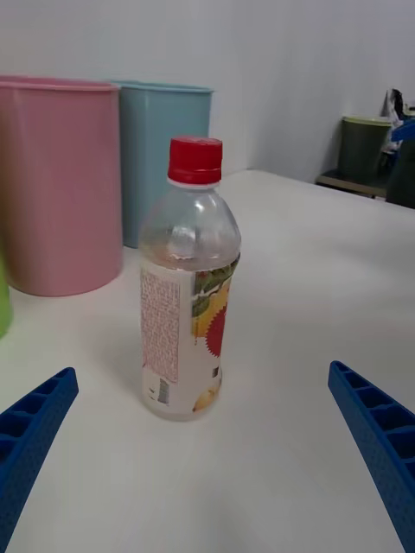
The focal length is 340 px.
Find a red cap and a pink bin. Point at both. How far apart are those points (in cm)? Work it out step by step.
Red cap: pixel (188, 160), depth ≈ 18.4 cm
Pink bin: pixel (60, 183), depth ≈ 33.9 cm
Gap in the image plane ≈ 13.9 cm
Depth gap = 33.9 - 18.4 = 15.5 cm
Straight-line distance = √(gap in the image plane² + depth gap²) = √(13.9² + 15.5²) = 20.8 cm
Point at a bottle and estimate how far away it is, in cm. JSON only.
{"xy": [190, 251], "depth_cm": 19.7}
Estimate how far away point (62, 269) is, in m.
0.387
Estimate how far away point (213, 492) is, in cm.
22.2
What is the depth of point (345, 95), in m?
1.403
